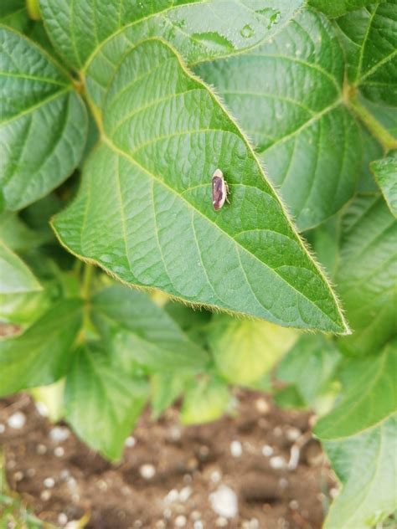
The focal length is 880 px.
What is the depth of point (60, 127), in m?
0.305
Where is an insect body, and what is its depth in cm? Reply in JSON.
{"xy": [219, 190], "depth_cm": 23.7}
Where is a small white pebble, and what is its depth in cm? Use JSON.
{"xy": [224, 501], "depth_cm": 55.4}
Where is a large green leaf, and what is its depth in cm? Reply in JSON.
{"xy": [177, 205], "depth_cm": 25.2}
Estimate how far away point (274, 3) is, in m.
0.253
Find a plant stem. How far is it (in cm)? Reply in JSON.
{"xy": [86, 280], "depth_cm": 38.0}
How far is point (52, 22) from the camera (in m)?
0.287
